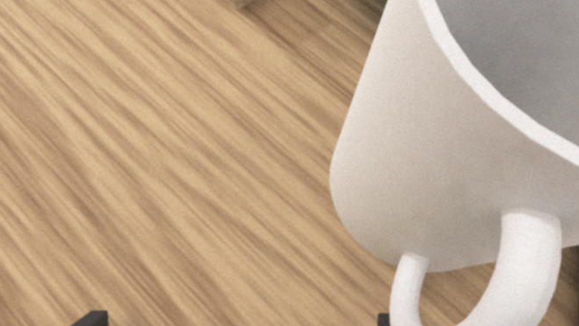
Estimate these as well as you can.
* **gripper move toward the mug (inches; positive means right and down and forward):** (2.0, -2.8, -2.7)
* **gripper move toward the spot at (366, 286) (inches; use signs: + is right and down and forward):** (2.1, -0.4, 0.7)
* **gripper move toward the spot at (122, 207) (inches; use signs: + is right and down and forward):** (-2.4, -1.7, 1.4)
